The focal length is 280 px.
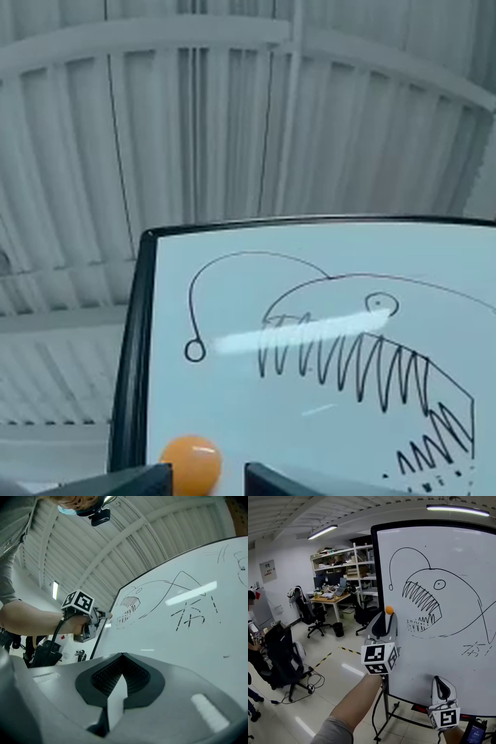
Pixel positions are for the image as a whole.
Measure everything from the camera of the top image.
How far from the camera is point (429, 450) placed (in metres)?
0.111

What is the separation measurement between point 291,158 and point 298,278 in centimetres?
141.0

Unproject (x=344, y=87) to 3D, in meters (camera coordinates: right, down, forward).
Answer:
(0.507, -0.851, 1.435)

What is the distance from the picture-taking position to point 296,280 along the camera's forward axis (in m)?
0.247

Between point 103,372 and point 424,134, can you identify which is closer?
point 424,134

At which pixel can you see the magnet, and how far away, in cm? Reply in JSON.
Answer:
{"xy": [189, 463], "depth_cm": 9.6}

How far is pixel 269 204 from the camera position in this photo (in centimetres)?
163.7

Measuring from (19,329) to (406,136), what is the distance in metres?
2.694

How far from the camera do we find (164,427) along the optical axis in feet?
0.388

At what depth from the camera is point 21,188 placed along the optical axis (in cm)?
122.3

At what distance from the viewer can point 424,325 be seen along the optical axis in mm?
199

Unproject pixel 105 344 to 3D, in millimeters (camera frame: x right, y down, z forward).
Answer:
(-1032, 666, 1750)

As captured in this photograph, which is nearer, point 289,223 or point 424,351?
point 424,351

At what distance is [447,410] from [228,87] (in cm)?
148.5

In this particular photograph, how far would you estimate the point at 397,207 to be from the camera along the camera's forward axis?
182.9 centimetres

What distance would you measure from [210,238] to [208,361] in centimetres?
17.8

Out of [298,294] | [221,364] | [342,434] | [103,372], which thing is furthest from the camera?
[103,372]

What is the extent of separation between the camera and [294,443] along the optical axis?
0.115 meters
